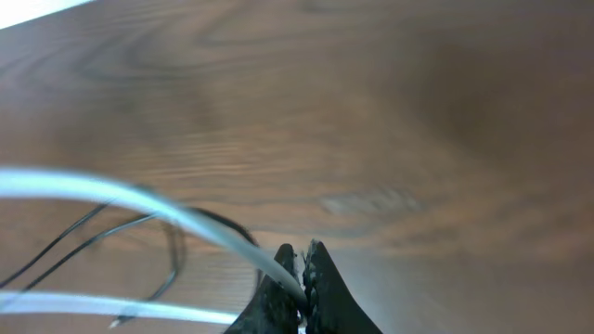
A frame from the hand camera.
Please report the distance between the lens and the point at (384, 25).

That's 0.292 m.

how about the point at (538, 286), is it farther than 0.33 m from the camera

No

How much distance lies between the point at (200, 191) and the point at (153, 172), point to point?

Around 0.070 m, point to point.

Please identify which of the point at (200, 191) and the point at (424, 198) is nearest the camera.

That's the point at (424, 198).

What's the distance to the point at (500, 134) from the camera position?

Estimated at 0.244 m.

Work out how far the point at (491, 147) is from the camera's viewpoint.

The camera is 0.245 m from the point at (491, 147).

How much distance separates the camera from the point at (153, 172)?

The point at (153, 172) sits about 0.348 m away.

